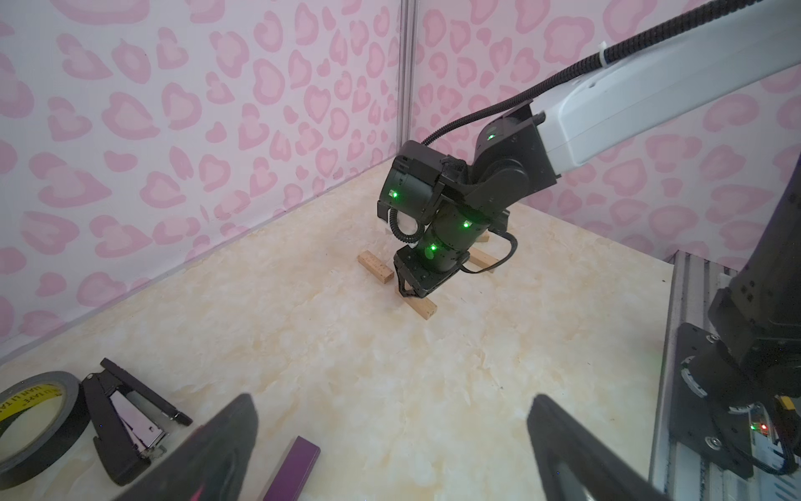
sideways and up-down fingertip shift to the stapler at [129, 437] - 29 cm to the left, 22 cm down.
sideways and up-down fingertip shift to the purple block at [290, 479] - 11 cm to the left, 25 cm down.
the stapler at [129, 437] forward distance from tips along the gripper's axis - 12 cm.
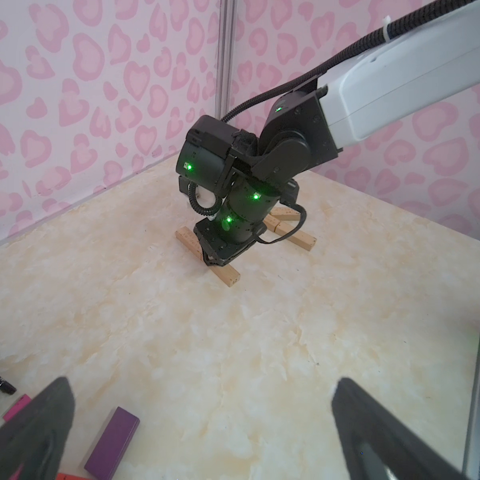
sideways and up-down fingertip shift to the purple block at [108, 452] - 10 cm to the left, 23 cm down.
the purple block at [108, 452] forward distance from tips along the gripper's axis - 10 cm.
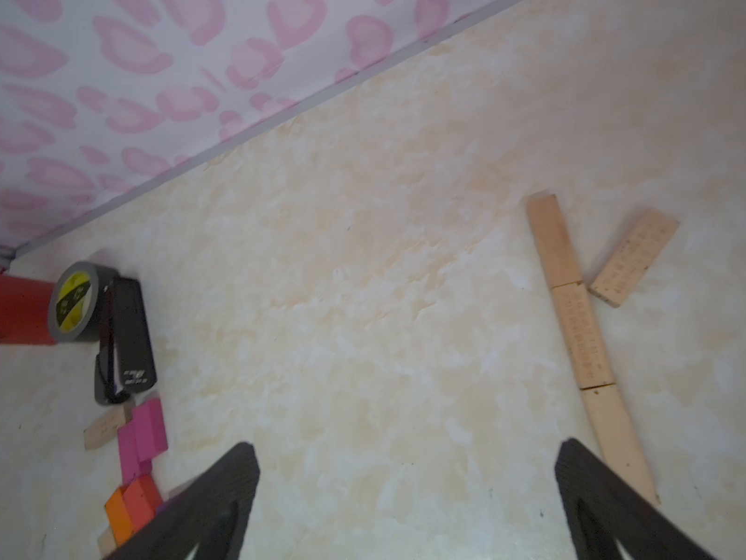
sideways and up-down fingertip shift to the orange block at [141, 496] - 29 cm to the left, 27 cm down.
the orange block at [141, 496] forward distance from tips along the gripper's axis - 15 cm.
